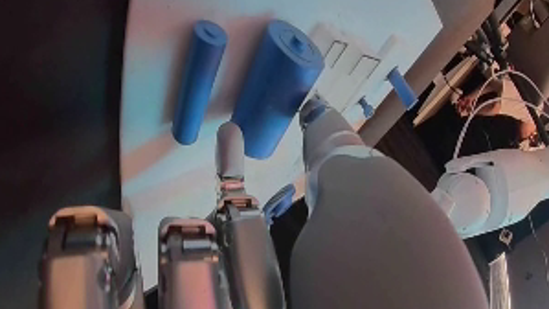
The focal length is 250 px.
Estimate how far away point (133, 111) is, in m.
0.10
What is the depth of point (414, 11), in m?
0.20
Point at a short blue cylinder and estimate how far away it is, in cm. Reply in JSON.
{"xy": [208, 41], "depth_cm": 8.3}
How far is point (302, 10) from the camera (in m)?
0.12
